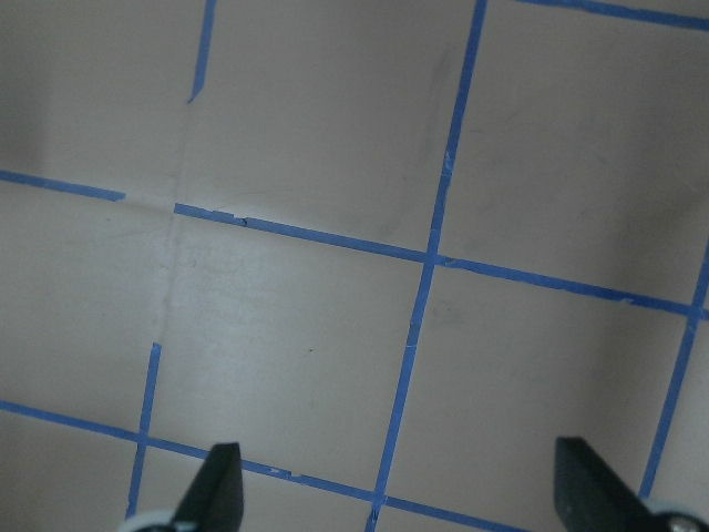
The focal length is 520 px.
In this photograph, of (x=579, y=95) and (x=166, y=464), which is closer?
(x=579, y=95)

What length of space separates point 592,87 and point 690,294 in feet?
0.663

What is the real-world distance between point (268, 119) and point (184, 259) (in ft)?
0.520

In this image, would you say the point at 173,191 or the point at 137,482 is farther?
the point at 137,482

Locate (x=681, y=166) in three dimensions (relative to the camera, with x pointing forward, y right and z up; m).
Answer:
(0.445, 0.282, 0.086)

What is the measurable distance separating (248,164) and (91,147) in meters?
0.160

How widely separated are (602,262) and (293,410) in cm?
32.0

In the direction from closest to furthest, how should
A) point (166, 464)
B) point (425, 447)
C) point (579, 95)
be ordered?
point (579, 95), point (425, 447), point (166, 464)

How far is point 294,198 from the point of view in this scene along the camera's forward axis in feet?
1.594

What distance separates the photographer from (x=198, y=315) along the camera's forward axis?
0.508 metres

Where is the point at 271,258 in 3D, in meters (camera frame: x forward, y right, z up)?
(0.494, -0.081, 0.007)

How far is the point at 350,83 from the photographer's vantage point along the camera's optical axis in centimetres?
47.0

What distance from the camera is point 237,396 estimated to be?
0.511 m

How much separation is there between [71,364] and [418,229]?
378mm

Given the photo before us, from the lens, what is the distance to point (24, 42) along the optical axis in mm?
502

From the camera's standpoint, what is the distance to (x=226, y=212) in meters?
0.494

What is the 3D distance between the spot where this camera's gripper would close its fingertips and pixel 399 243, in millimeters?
329

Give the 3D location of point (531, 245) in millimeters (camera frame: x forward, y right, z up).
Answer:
(466, 157, 19)

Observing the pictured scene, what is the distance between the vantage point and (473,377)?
483 millimetres

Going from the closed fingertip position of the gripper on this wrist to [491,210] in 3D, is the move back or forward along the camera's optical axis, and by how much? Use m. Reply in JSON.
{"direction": "forward", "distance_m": 0.307}

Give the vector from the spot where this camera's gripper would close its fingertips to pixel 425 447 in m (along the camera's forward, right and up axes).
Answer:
(0.334, 0.055, -0.116)

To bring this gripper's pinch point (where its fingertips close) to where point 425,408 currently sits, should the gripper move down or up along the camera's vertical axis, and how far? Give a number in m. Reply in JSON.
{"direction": "down", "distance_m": 0.078}

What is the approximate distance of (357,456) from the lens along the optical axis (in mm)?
503

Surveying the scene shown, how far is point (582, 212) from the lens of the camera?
45.8 centimetres

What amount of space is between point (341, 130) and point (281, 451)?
0.317 m

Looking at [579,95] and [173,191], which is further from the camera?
[173,191]

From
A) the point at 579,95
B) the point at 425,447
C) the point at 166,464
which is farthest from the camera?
the point at 166,464
